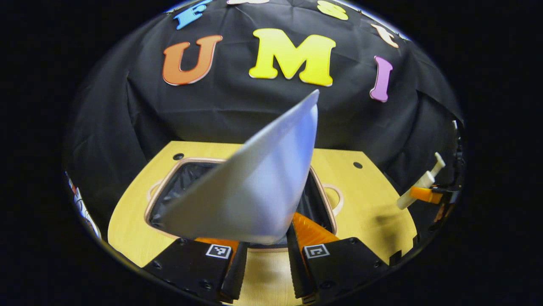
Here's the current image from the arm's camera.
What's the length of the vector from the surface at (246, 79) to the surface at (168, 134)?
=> about 0.511m
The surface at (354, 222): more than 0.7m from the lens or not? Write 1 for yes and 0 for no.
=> 0
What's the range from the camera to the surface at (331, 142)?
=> about 0.620m
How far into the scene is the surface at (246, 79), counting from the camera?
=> about 0.445m
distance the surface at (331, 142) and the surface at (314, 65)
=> about 0.420m
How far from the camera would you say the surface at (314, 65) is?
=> about 0.405m
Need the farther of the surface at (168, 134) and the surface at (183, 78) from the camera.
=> the surface at (168, 134)
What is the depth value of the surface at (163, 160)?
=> about 0.433m
